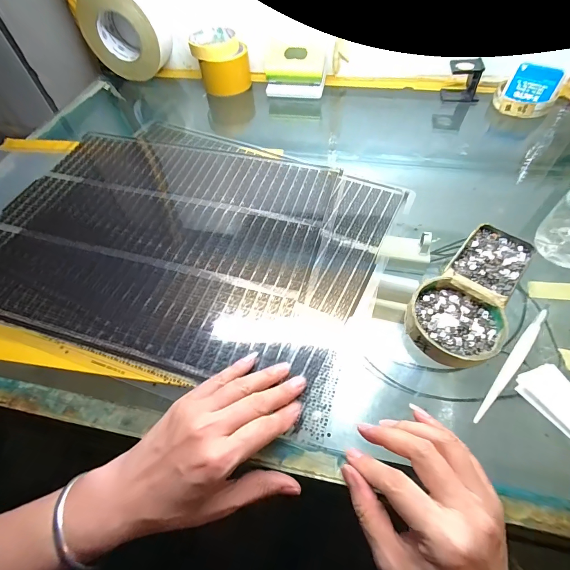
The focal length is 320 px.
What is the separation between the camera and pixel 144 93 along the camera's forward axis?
0.699 m

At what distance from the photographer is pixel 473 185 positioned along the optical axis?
2.214ft

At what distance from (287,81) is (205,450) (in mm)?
579

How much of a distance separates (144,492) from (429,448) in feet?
0.626

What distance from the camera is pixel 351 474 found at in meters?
0.226

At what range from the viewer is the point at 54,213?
0.422 metres

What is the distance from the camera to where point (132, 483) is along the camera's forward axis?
0.214m

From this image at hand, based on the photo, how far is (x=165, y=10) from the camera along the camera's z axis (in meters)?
0.574

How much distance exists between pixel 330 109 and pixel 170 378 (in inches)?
23.40

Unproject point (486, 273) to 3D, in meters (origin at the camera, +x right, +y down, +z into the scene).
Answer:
(0.205, -0.012, 0.324)

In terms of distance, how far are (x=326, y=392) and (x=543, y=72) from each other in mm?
567

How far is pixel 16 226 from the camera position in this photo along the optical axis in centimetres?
40.4

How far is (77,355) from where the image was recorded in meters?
0.306

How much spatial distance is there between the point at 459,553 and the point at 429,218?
1.822 ft

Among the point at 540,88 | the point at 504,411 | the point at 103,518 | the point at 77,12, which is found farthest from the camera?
the point at 77,12

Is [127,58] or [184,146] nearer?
[184,146]

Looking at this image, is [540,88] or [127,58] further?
[127,58]

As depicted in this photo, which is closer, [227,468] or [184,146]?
[227,468]

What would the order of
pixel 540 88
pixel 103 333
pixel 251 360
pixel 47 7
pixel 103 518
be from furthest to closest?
pixel 47 7, pixel 540 88, pixel 103 333, pixel 251 360, pixel 103 518

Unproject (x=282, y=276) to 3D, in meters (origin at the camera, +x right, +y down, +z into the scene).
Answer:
(-0.003, -0.010, 0.345)

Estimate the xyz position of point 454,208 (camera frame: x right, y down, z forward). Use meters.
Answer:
(0.334, -0.150, 0.627)

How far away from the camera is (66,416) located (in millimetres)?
283

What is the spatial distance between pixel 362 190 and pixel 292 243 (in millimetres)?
128
